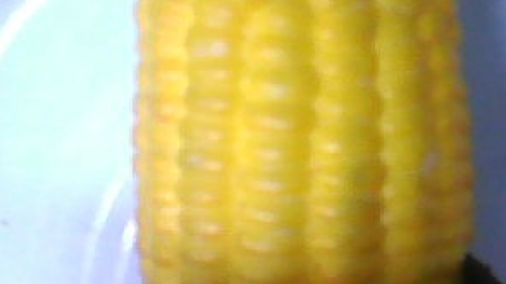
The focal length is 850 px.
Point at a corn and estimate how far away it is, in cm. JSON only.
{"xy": [307, 178], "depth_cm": 9.9}
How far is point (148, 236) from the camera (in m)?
0.108
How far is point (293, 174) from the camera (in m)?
0.099
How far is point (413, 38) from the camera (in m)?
0.104
